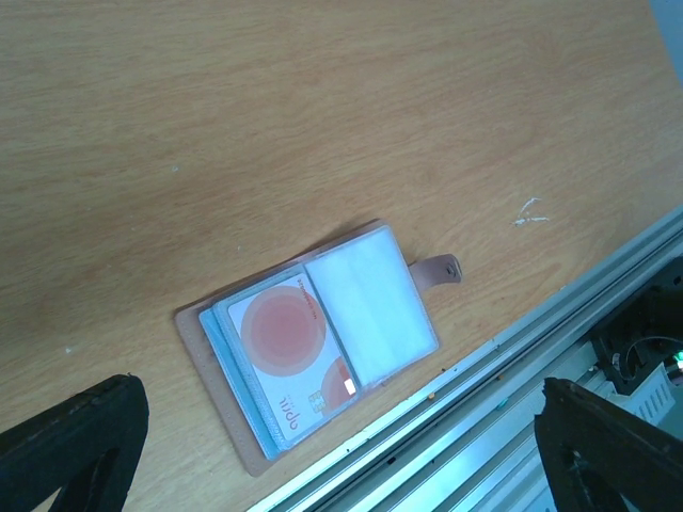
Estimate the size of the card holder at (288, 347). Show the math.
Physical size ≈ 17.3 cm
Opposite edges: (211, 396), (460, 274)
Size in pixels = √((460 - 211)² + (396 - 274)²) = 277 px
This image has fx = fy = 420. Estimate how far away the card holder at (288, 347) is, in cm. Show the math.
Depth = focal length × physical size / size in pixels = 420 × 17.3 / 277 = 26.2 cm
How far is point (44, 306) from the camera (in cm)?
21.2
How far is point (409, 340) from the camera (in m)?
0.282
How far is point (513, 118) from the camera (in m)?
0.390
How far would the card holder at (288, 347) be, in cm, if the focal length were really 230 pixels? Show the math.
Depth = focal length × physical size / size in pixels = 230 × 17.3 / 277 = 14.4 cm
